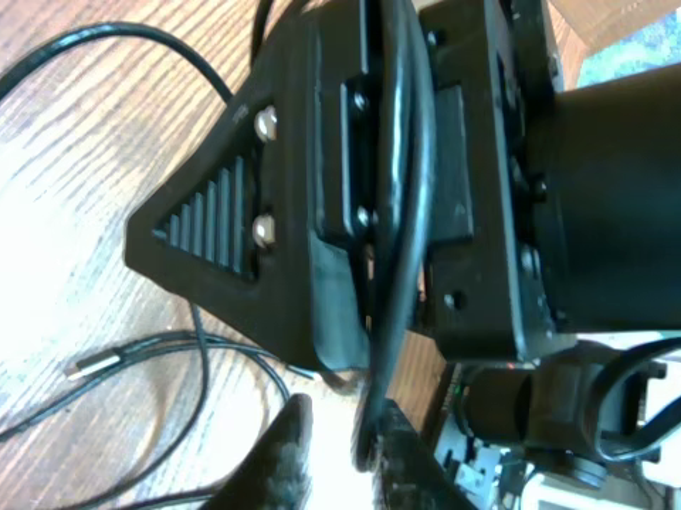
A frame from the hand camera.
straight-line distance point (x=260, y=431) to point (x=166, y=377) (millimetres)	76
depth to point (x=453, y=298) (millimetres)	75
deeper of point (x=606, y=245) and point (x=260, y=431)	point (x=260, y=431)
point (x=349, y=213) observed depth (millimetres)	75
